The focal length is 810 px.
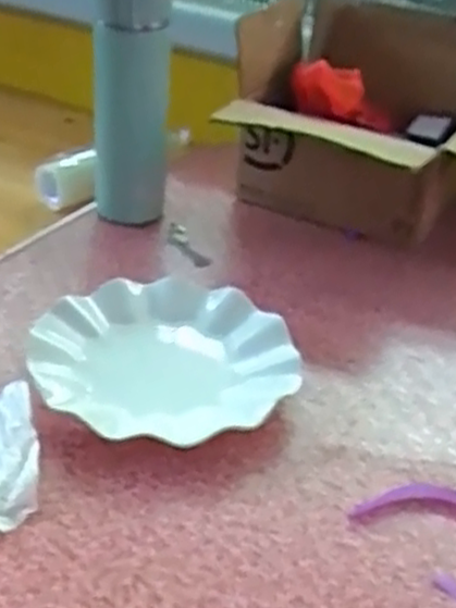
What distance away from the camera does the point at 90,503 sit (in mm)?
480

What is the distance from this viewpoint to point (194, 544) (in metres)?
0.458

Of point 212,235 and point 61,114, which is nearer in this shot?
point 212,235

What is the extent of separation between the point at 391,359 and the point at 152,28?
1.083 ft

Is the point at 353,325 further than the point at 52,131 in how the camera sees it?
No

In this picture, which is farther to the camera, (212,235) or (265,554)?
(212,235)

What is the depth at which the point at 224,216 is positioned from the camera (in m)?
0.807

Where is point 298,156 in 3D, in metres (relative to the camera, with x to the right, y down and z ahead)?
(0.066, -0.139, 0.768)

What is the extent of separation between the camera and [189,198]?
83.8cm

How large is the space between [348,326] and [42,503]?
0.289 metres

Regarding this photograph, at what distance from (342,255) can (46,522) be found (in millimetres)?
384

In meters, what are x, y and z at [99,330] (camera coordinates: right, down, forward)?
(-0.098, 0.020, 0.614)

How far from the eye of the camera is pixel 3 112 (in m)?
1.073

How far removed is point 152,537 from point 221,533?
40 mm

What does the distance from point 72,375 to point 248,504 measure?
0.159 meters

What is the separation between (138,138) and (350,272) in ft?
0.715

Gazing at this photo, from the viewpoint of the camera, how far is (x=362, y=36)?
802 mm

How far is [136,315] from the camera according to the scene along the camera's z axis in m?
0.623

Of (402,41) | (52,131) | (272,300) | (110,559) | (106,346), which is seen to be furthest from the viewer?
(52,131)

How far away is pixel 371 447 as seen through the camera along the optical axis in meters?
0.544

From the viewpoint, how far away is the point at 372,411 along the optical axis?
1.867 ft

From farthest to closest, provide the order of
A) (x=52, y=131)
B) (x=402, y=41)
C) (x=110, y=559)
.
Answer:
(x=52, y=131) → (x=402, y=41) → (x=110, y=559)

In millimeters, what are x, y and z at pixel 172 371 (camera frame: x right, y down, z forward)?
(-39, 47, 564)
